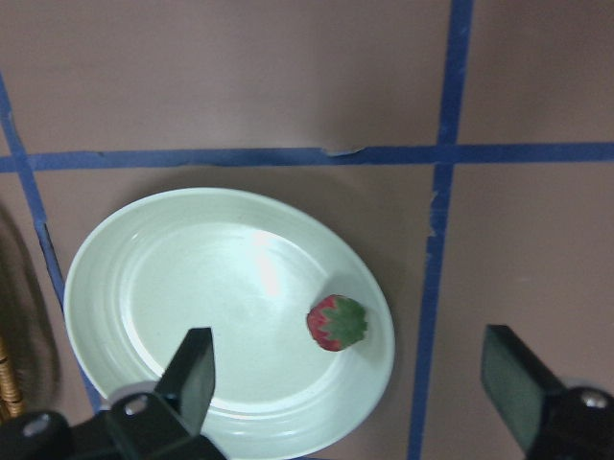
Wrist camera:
The distance separating the strawberry located at (336, 321) from the fingertips is 9.4 cm.
